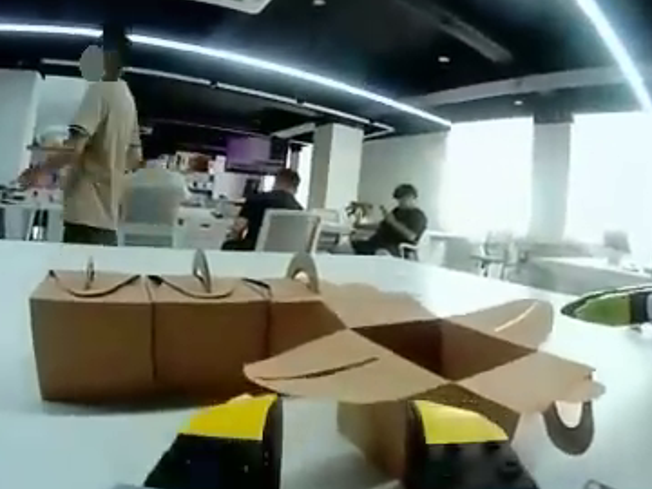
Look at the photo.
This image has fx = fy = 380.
For point (80, 113) versus point (383, 78), the deeper object is point (383, 78).
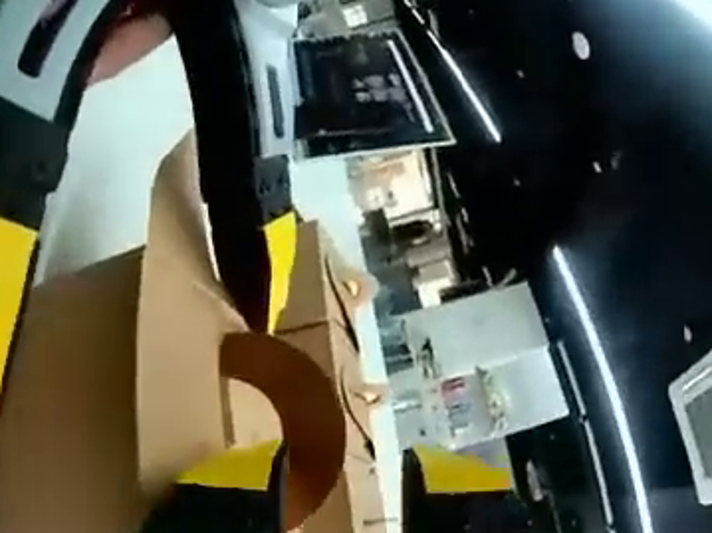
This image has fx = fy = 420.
For point (637, 484) versus point (139, 106), the deeper object is point (637, 484).
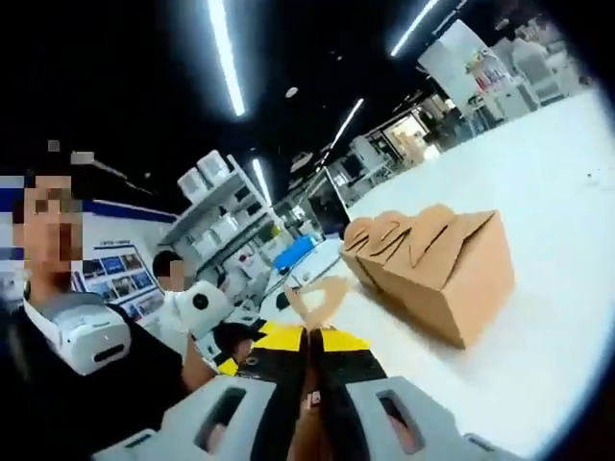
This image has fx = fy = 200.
For point (337, 167) versus point (317, 191), the deeper object is point (337, 167).
